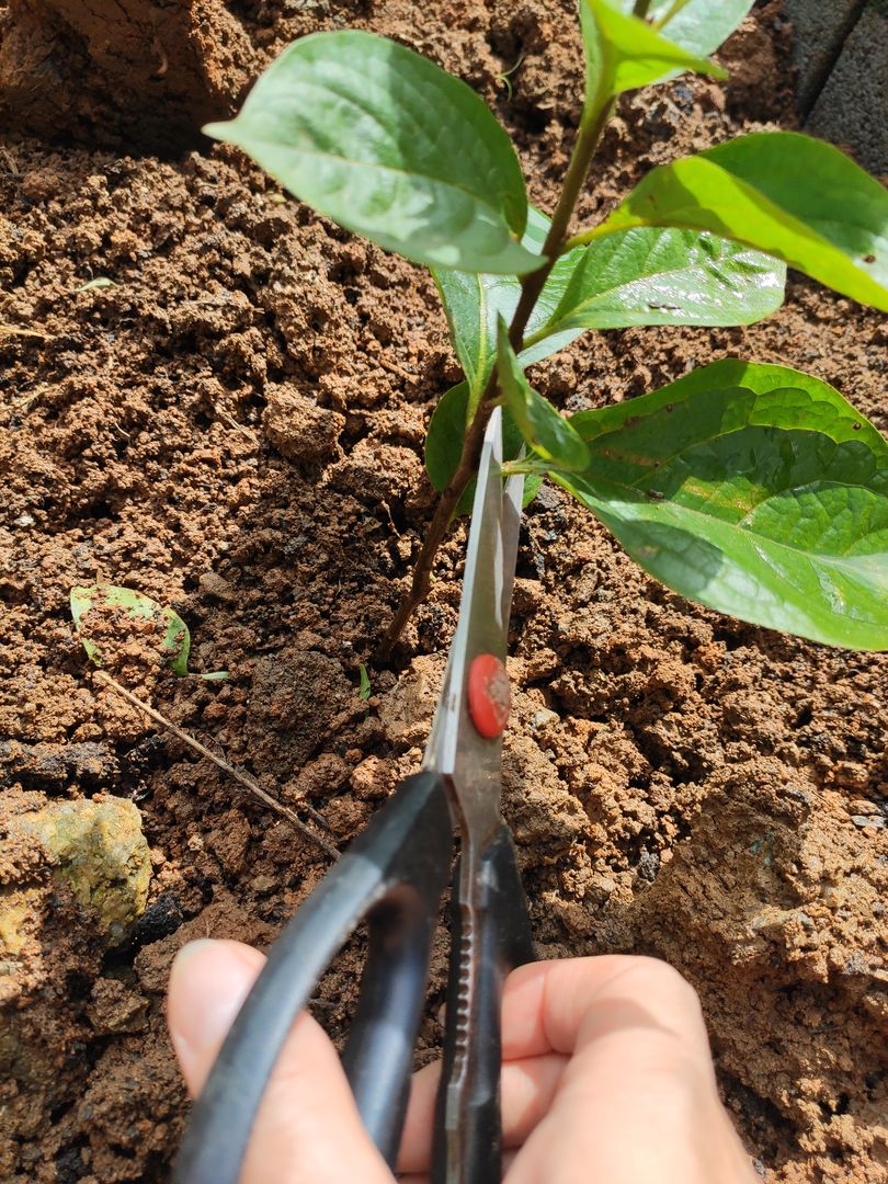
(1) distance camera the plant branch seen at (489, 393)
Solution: Close to 28.9 centimetres.
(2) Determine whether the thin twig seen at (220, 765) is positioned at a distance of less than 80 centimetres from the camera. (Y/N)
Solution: Y
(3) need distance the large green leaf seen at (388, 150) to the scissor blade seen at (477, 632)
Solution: They're about 12.0 centimetres apart.
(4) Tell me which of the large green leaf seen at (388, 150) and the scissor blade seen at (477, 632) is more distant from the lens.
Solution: I think the scissor blade.
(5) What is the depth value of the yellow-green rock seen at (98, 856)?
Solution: 30.6 centimetres or so.
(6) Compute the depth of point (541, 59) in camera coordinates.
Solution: Point (541, 59) sits about 44.9 centimetres away.
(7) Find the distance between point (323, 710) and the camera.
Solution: Point (323, 710) sits about 34.2 centimetres away.
